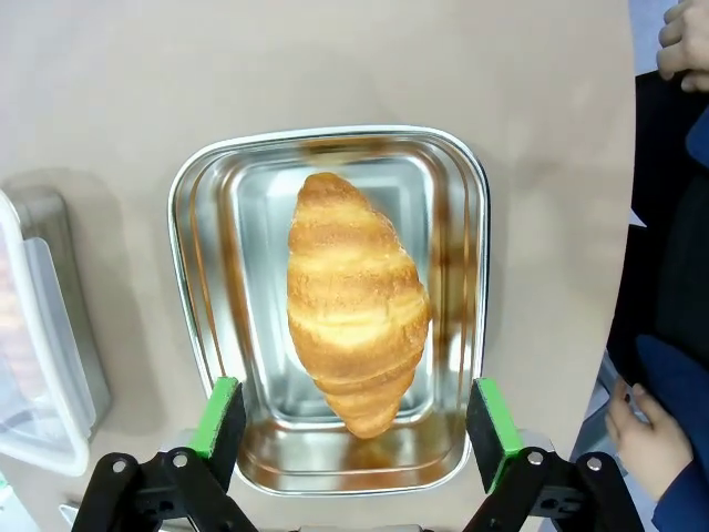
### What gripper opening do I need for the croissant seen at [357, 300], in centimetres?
6.6 centimetres

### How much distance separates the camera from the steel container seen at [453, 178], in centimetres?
16.7 centimetres

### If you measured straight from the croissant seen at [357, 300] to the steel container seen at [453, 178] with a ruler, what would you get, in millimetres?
67 millimetres

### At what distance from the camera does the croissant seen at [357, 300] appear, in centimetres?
16.9 centimetres

